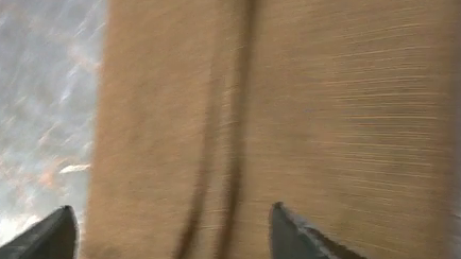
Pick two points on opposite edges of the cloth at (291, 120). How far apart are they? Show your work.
Physical span ~ 15.9 cm
Endpoints: (98, 107), (457, 133)
Span in the image = sqrt((457 - 98)**2 + (133 - 107)**2) = 360 px
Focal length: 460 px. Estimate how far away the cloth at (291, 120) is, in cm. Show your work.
Depth = focal length * physical span / span in the image = 460 * 15.9 / 360 = 20.3 cm
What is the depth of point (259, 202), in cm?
19.7
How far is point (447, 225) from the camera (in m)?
0.16
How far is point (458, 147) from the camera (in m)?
0.17
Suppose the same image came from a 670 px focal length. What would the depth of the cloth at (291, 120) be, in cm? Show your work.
Depth = focal length * physical span / span in the image = 670 * 15.9 / 360 = 29.6 cm
